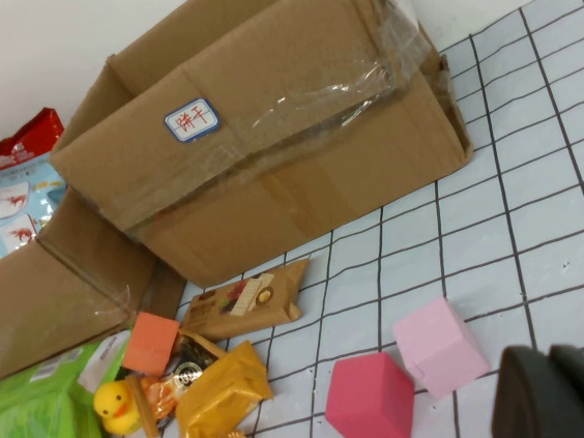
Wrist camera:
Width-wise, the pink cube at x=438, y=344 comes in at 4.2 cm.
